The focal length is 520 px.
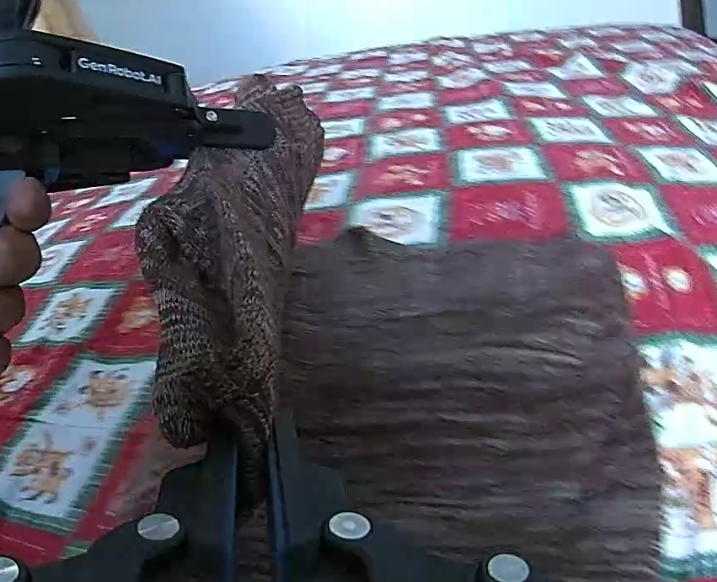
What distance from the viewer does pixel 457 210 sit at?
38.6 centimetres

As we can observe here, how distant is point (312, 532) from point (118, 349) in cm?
27.7

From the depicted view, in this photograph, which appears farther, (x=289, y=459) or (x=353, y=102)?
(x=353, y=102)

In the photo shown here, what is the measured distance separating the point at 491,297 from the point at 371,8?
1.690 m

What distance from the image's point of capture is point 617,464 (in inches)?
7.50

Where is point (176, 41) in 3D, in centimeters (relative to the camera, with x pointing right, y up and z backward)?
(-64.4, 94.7, -165.9)

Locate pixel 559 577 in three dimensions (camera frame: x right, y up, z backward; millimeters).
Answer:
(82, -106, -161)

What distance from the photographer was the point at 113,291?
0.374m

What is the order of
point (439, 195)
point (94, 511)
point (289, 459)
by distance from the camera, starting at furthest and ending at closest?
point (439, 195), point (94, 511), point (289, 459)

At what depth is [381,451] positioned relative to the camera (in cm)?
22.2

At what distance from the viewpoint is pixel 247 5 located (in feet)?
5.286

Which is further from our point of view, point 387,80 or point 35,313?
point 387,80

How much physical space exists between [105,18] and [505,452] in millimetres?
2018

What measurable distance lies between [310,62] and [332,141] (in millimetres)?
596

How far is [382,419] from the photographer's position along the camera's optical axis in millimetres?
235

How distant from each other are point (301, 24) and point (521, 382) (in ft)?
5.797

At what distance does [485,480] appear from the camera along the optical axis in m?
0.204

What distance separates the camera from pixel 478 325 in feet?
0.890

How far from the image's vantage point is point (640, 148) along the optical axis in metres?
0.434

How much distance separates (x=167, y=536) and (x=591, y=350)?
226 millimetres

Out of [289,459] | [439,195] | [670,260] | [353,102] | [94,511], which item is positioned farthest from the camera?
[353,102]

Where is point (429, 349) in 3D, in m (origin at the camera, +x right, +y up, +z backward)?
(0.038, -0.030, -0.265)

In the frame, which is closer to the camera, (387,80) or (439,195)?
(439,195)
